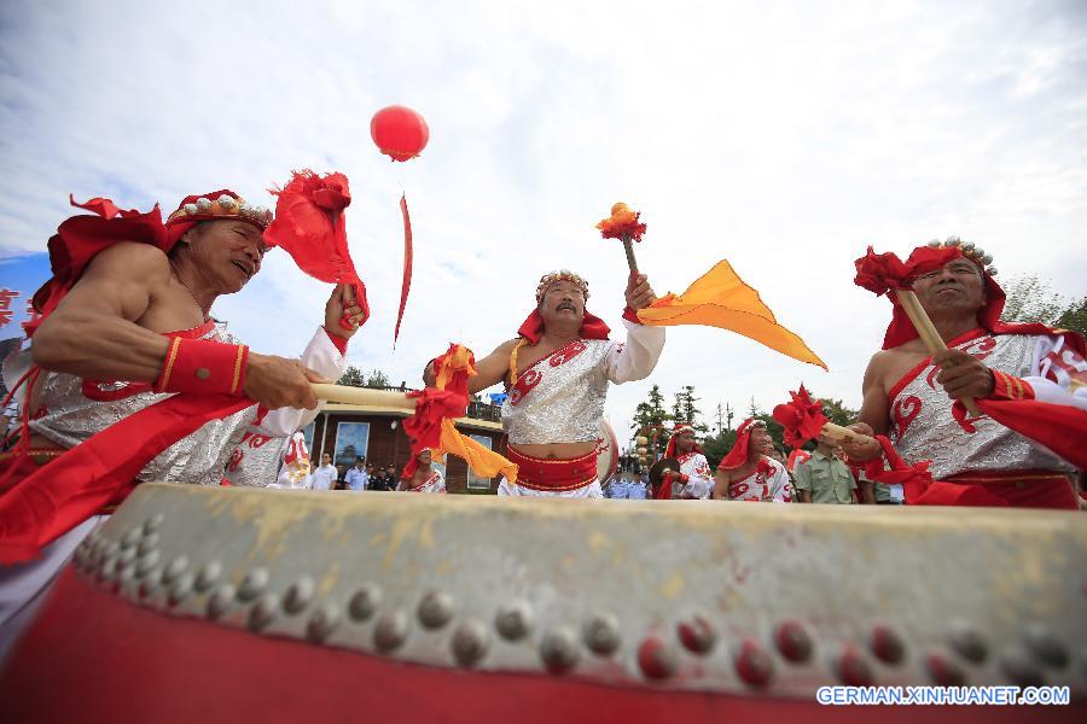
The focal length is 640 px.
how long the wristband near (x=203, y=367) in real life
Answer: 12.1 cm
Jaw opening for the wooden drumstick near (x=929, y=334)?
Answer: 3.1 cm
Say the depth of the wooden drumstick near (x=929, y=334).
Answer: 118.2 cm
